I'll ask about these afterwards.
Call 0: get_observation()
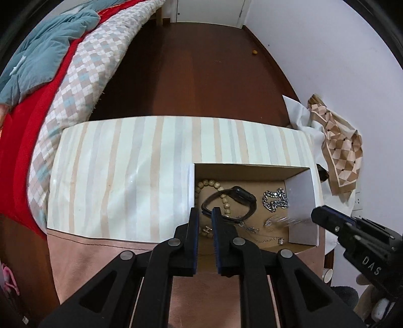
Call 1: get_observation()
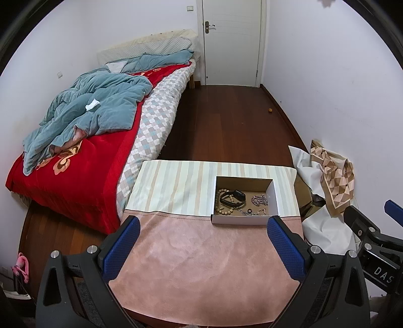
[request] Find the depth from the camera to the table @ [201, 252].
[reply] 37.7 centimeters.
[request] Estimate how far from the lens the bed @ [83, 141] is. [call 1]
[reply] 61.2 centimeters.
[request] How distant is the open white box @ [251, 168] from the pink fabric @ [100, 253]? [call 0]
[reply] 25.9 centimeters.
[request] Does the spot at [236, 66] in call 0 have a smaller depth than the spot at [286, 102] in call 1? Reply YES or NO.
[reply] YES.
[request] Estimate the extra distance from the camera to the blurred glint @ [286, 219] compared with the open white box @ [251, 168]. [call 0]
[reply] 4.5 centimeters.
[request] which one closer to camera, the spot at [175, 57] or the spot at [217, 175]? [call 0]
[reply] The spot at [217, 175].
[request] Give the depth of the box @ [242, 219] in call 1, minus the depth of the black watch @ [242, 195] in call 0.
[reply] 18.0 centimeters.
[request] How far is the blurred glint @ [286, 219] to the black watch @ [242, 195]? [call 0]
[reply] 11.3 centimeters.
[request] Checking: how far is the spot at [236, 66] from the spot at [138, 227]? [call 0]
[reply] 129.1 centimeters.
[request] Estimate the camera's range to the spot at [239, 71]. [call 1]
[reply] 194.3 centimeters.
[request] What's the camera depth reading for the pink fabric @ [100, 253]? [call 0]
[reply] 17.9 centimeters.
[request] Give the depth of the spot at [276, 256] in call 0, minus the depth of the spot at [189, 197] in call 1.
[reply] -41.4 centimeters.
